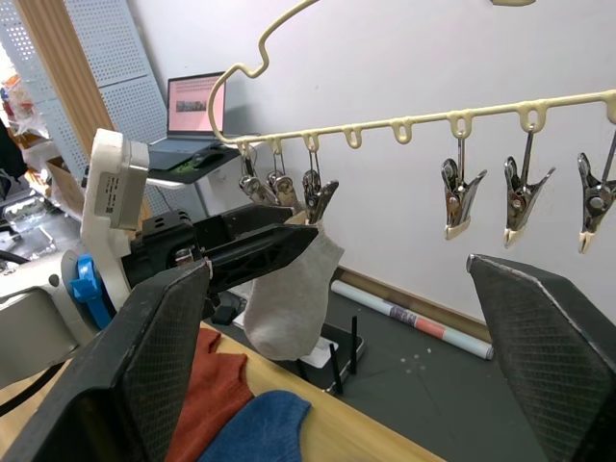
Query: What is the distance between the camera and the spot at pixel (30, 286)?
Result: 18.6 cm from the camera.
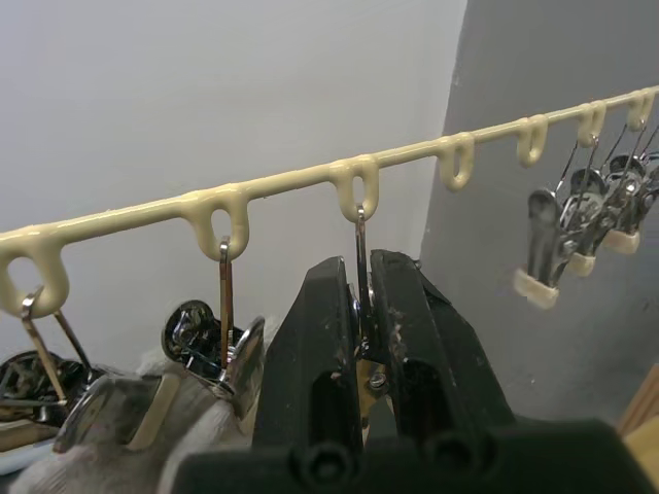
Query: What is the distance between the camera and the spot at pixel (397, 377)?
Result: 6.6 cm from the camera.
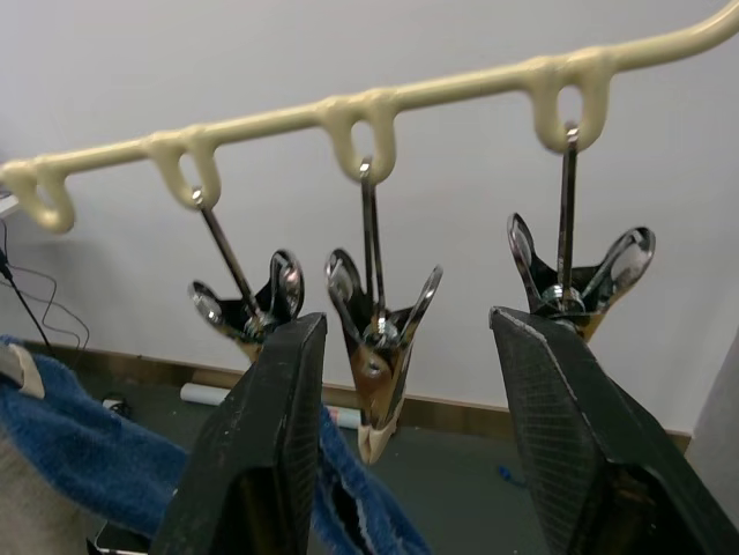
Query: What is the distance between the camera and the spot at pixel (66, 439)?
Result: 16.9 cm from the camera.
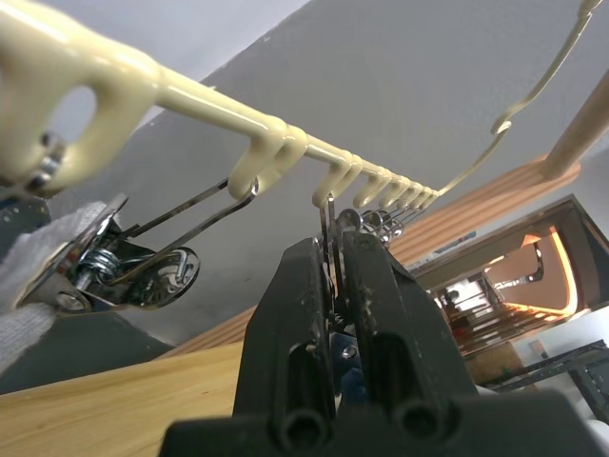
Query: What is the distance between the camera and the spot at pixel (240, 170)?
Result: 9.4 cm from the camera.
